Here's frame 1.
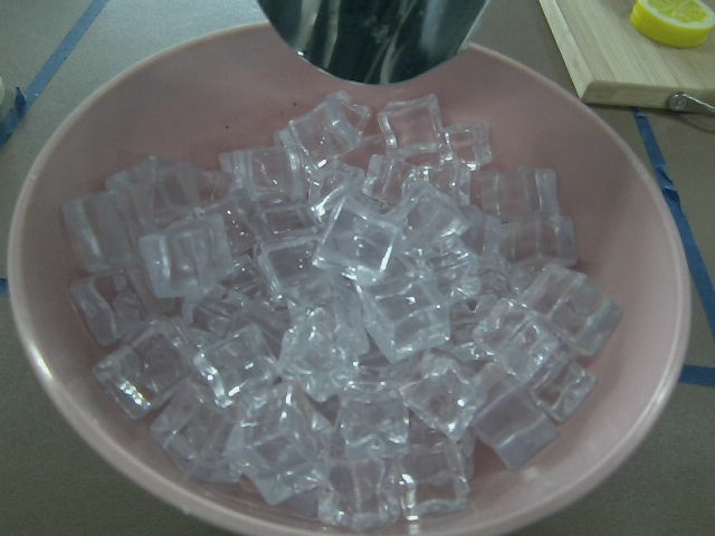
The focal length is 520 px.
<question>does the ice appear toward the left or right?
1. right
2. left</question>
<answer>2</answer>
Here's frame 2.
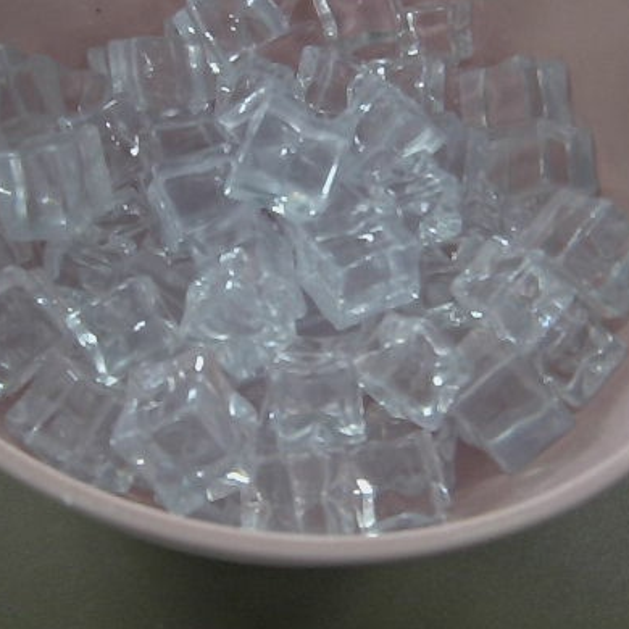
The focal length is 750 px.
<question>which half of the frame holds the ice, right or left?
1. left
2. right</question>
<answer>1</answer>
